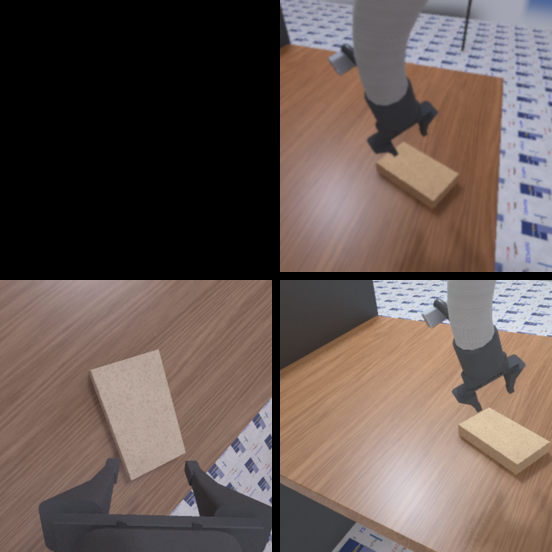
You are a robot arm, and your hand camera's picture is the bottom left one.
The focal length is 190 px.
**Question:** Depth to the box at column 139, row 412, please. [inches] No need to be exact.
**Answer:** Maybe 9 inches.

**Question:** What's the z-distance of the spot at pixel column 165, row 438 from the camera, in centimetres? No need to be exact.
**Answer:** Somewhere near 25 centimetres.

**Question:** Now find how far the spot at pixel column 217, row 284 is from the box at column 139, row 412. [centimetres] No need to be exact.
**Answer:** Roughly 22 centimetres.

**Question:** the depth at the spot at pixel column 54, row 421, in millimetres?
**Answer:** 229 millimetres.

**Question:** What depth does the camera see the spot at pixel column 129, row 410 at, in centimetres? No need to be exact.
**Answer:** 23 centimetres.

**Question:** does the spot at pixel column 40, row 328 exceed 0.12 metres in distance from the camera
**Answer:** Yes

